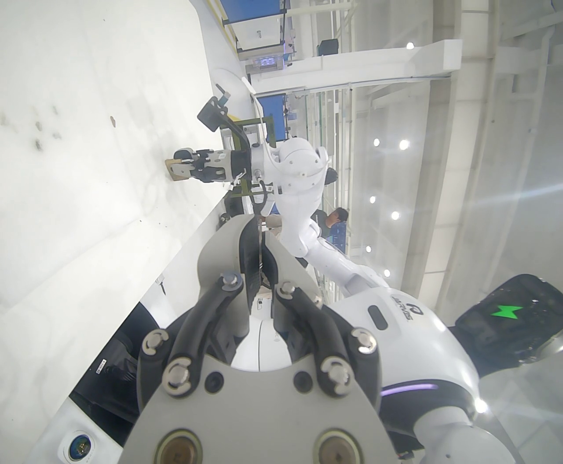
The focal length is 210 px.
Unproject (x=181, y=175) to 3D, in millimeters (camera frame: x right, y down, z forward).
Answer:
(-165, -115, 407)

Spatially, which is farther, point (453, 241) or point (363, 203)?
point (363, 203)

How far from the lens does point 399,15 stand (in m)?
3.455

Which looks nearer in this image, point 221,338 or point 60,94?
point 221,338

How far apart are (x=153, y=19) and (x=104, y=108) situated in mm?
285

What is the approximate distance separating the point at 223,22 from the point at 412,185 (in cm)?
450.7

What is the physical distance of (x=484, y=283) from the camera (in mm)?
3081

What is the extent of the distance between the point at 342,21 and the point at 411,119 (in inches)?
103.67

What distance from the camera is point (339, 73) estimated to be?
144.89 inches

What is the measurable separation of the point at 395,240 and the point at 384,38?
4.130 meters

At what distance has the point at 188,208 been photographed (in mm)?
490

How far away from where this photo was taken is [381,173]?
15.497 feet

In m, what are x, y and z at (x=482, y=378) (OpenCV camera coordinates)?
(0.448, 0.298, 0.388)

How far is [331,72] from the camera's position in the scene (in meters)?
3.723

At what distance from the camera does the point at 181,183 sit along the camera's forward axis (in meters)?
0.466

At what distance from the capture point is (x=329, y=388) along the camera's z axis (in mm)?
56

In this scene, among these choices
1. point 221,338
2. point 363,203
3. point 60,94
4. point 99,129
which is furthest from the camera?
point 363,203

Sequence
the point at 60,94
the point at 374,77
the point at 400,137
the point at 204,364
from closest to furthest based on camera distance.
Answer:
the point at 204,364
the point at 60,94
the point at 374,77
the point at 400,137

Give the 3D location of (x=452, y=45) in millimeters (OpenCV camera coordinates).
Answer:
(2587, -2614, 2578)

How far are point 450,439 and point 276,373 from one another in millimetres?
448

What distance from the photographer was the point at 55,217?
19.4 cm

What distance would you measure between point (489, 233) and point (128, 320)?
4409mm

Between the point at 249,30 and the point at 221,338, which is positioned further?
the point at 249,30
